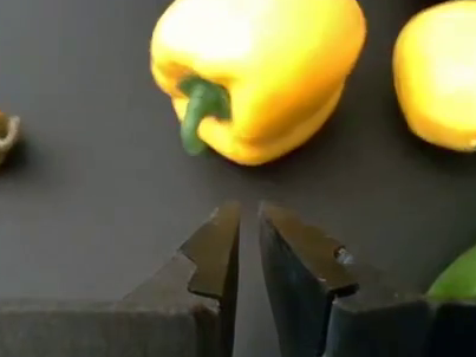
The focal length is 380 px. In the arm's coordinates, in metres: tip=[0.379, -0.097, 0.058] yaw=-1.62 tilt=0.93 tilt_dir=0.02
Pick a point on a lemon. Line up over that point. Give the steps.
Lemon: pixel (470, 72)
Going straight down, the gripper lands at: (250, 281)
Error right in the image ~ 0.090 m
Error up in the image ~ 0.065 m
Image right, in the arm's axes = (cos(yaw), sin(yaw)) = (cos(-1.62), sin(-1.62)) = (-0.049, -0.999)
Image up, in the arm's axes = (-sin(yaw), cos(yaw)) = (0.999, -0.049)
Move = error right * image right + error up * image up = 0.090 * (-0.049, -0.999) + 0.065 * (0.999, -0.049) = (0.061, -0.093) m
New position = tip + move = (0.379, -0.097) + (0.061, -0.093) = (0.440, -0.190) m
Distance to move = sqrt(0.061**2 + (-0.093)**2) = 0.111 m
Lined up before the move (within 0.02 m)? 0.111 >= 0.02, so no
